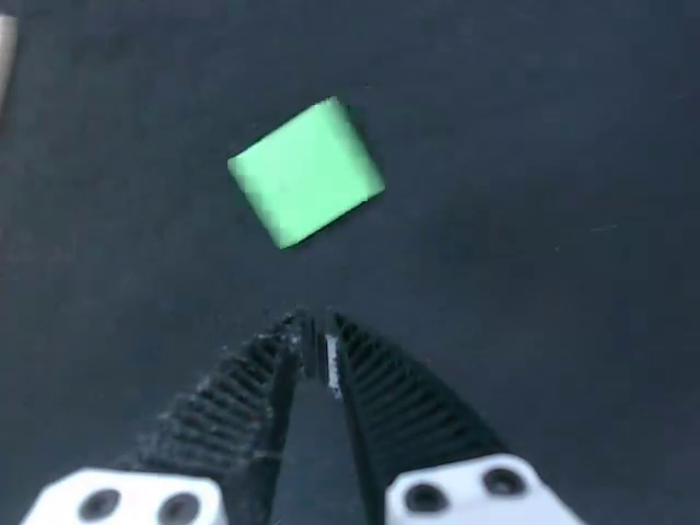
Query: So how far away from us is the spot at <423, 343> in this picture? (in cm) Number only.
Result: 19.6
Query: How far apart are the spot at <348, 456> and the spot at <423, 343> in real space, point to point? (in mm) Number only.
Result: 61
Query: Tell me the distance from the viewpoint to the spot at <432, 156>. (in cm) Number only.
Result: 17.4
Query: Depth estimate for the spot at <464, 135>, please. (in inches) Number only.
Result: 6.8
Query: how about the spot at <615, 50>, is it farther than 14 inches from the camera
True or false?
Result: False
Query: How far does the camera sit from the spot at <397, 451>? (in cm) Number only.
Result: 8.5
